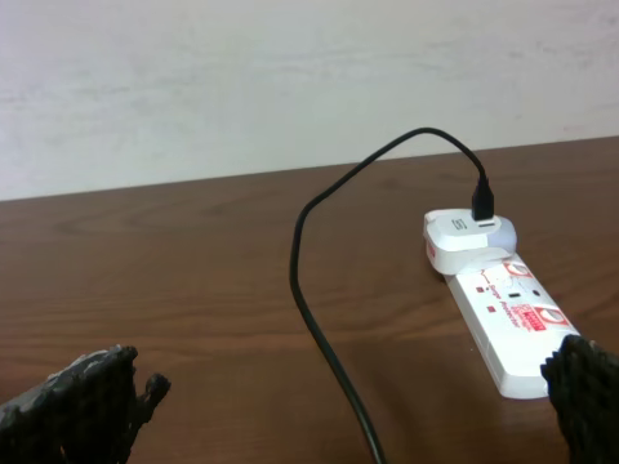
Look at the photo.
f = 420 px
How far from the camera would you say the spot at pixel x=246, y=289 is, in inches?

That's 15.6 inches.

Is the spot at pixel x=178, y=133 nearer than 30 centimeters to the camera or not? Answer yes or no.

no

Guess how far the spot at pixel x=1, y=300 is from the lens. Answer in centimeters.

Depth: 43.1 centimeters.

